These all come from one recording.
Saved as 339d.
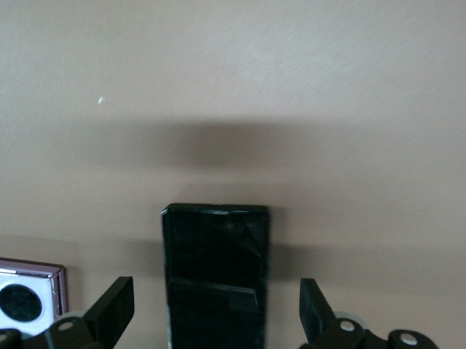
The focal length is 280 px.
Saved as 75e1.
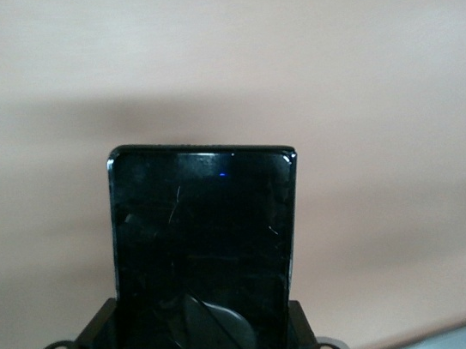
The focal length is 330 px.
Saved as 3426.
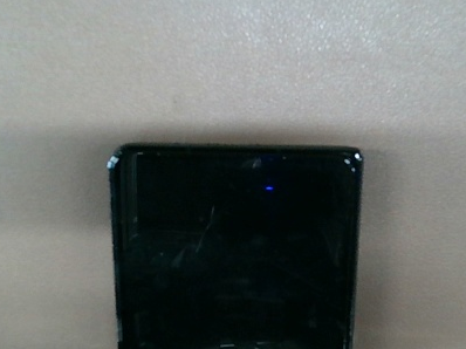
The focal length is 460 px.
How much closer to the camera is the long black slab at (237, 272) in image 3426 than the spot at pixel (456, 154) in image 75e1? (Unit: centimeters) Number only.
23.6
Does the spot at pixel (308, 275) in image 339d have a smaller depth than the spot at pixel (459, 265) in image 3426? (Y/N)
N
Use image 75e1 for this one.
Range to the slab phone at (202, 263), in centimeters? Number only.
13.3
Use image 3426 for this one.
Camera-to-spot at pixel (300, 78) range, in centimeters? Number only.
13.0
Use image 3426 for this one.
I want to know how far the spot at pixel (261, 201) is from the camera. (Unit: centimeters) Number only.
12.5
